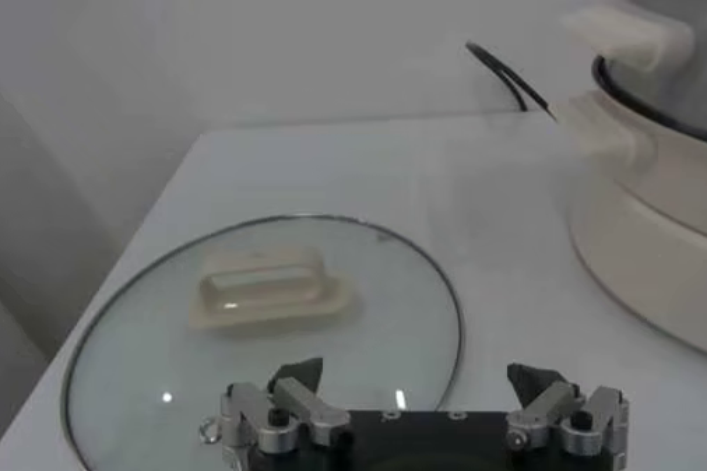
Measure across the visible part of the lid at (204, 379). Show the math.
Physical size ≈ 28.3 cm
Edge pixels: (73, 446), (435, 263)
Size in the image = √((435 − 73)² + (446 − 263)²) = 406 px
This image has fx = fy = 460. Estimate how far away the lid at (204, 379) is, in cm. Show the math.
Depth = focal length × physical size / size in the image = 460 × 28.3 / 406 = 32.1 cm
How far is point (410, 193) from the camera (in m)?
0.493
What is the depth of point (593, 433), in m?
0.148
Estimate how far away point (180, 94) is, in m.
0.600
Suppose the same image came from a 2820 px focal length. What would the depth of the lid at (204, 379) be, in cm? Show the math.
Depth = focal length × physical size / size in the image = 2820 × 28.3 / 406 = 196.6 cm
